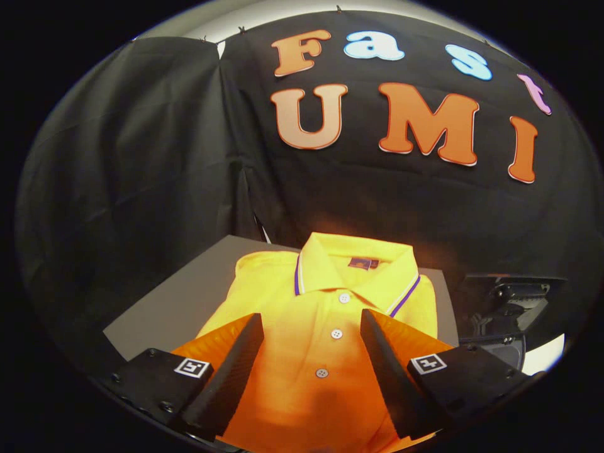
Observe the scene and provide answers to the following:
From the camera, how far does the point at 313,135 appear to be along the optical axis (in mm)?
707

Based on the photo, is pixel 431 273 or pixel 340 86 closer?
pixel 431 273

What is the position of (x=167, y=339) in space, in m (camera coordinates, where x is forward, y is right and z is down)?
(0.172, -0.176, 0.162)

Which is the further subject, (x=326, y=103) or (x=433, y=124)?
(x=326, y=103)

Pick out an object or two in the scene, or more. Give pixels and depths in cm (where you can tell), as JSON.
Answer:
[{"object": "grey board", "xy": [174, 301], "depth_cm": 24.4}, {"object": "folded yellow polo shirt", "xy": [331, 314]}, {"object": "dark fixture", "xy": [508, 301]}]

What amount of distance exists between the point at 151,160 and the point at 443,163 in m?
1.014

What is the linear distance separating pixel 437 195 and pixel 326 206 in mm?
451

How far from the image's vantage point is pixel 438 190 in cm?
60.3

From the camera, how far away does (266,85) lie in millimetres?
661

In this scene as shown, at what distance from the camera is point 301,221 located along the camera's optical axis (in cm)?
93.8

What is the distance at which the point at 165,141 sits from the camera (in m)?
0.537

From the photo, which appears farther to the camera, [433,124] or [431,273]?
[433,124]

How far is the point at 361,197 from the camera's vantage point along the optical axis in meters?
0.755

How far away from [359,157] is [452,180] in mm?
361

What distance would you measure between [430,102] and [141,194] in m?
1.052

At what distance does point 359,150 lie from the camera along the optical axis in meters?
0.669

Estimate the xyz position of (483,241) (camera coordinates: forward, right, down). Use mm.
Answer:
(576, 743, 65)

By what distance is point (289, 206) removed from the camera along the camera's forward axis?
3.032ft
